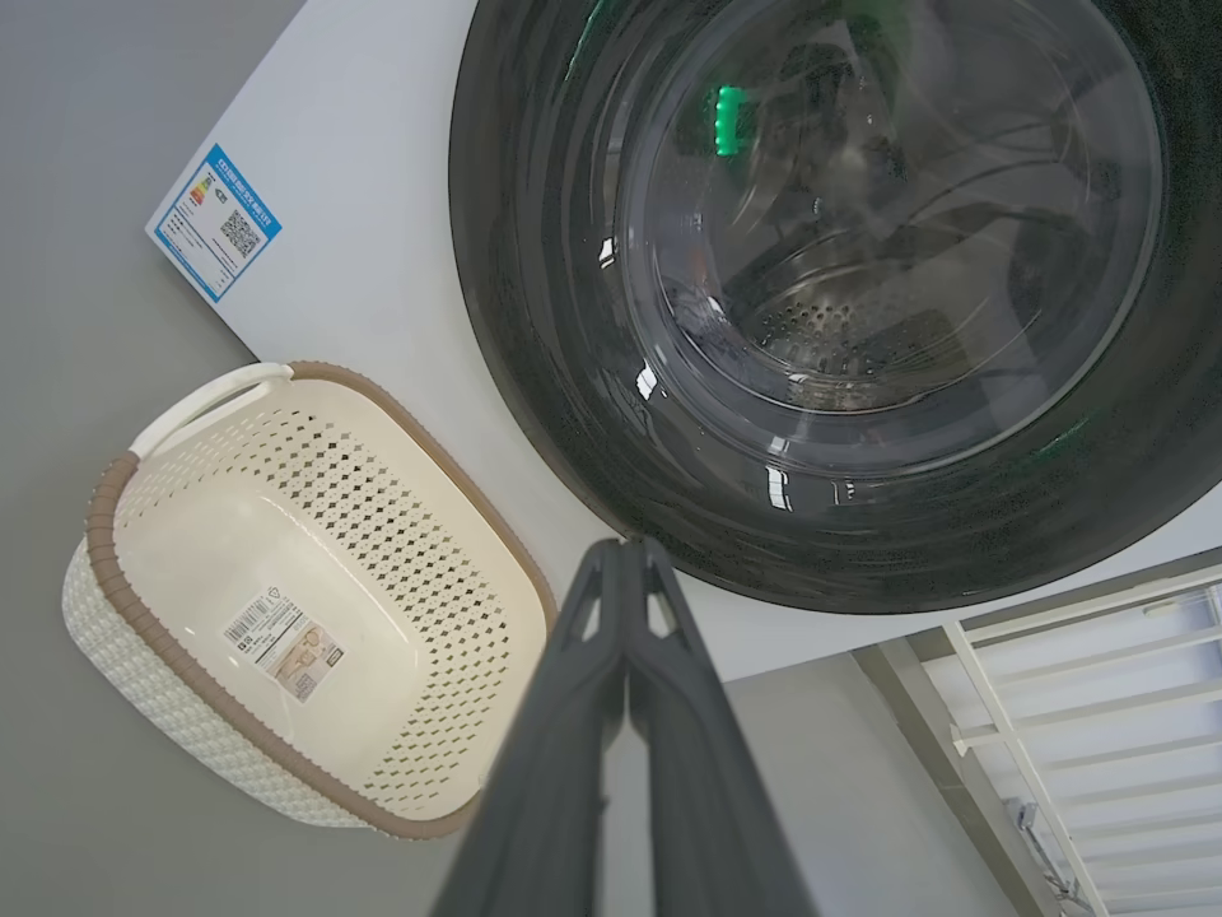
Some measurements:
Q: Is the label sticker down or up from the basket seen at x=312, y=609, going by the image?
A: up
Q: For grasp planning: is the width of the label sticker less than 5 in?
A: yes
